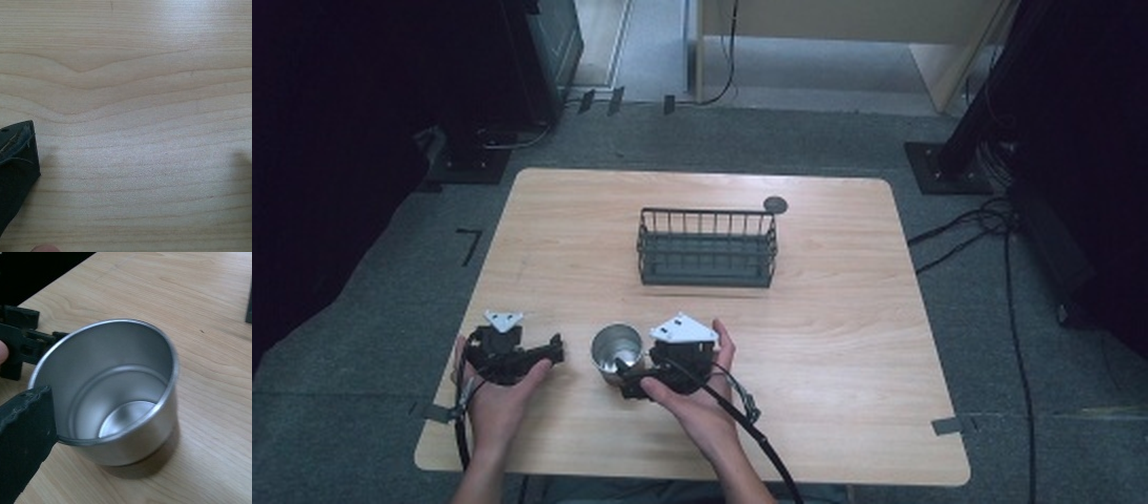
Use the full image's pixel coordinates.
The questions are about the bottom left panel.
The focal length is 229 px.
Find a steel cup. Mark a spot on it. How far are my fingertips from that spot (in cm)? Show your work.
Where the fingertips would meet: pixel (165, 391), depth ~ 11.2 cm
Steel cup: pixel (112, 394), depth ~ 17.3 cm
Ahead = object depth - fingertip depth = 17.3 - 11.2 = 6.1 cm
Right of the fingertips ~ -3.5 cm
Down from the fingertips ~ 0.6 cm
Total distance = sqrt(ahead**2 + right**2 + down**2) = sqrt(6.1**2 + (-3.5)**2 + 0.6**2) = 7.1 cm
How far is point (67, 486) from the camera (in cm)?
16.8
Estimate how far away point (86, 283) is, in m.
0.343
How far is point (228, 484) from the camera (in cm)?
14.8
